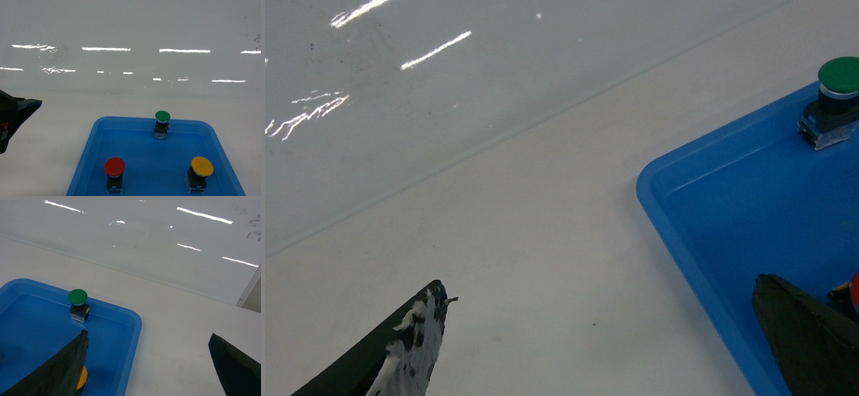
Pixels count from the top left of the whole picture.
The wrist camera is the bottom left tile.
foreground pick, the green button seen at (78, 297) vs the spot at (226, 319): the green button seen at (78, 297)
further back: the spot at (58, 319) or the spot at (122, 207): the spot at (122, 207)
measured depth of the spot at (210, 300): 49.3 cm
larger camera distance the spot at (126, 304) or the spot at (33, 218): the spot at (33, 218)
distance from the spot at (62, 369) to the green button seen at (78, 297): 26.2 cm
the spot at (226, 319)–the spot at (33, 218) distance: 65.0 cm
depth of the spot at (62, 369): 7.0 cm
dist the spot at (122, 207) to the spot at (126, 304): 26.7 cm
